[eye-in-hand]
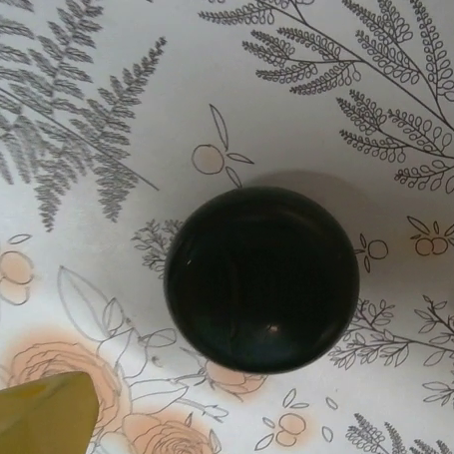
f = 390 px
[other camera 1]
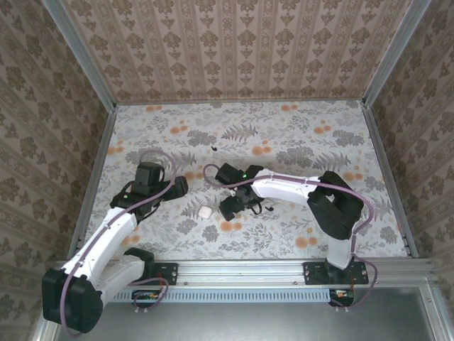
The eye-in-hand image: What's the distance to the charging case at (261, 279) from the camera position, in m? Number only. 0.095
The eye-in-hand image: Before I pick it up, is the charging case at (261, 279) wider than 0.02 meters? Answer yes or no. Yes
